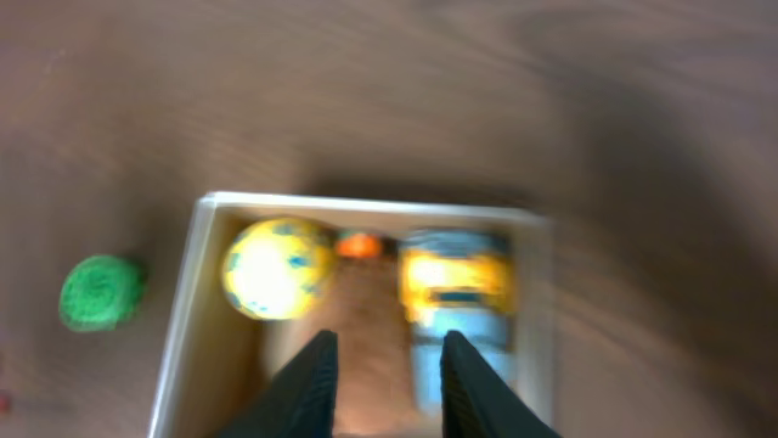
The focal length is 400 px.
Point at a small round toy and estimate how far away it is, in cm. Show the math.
Pixel: (280, 260)
Edges: (223, 268), (331, 268)
Span in pixels = 331 - 223 = 108 px
Real span ≈ 6.4 cm
Distance = focal length * real span / span in pixels = 400 * 6.4 / 108 = 23.7 cm
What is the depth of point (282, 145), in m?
0.348
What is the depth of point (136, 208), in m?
0.347
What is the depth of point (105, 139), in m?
0.371
